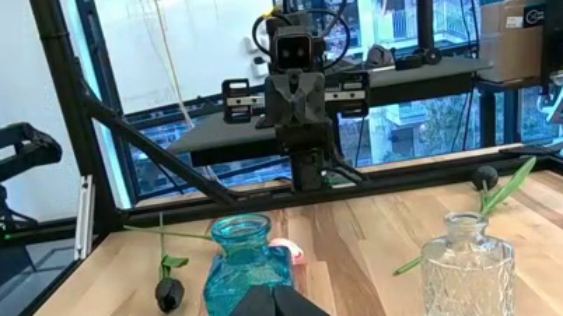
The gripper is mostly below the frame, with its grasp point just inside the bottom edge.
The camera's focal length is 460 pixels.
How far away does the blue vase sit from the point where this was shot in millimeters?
338mm
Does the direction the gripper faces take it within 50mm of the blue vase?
Nope
